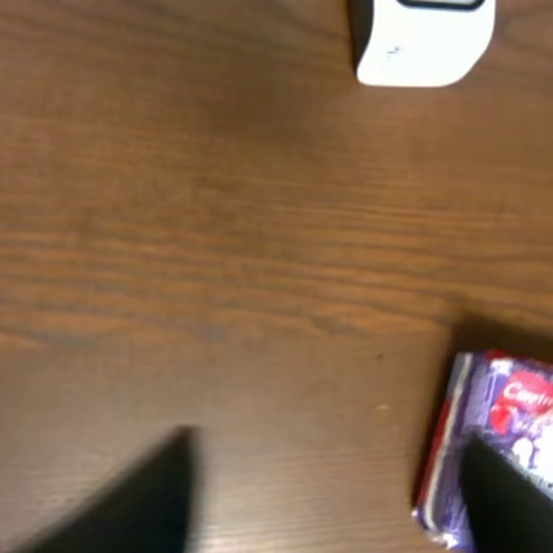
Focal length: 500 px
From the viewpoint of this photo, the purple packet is 31 cm away.
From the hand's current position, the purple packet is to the right.
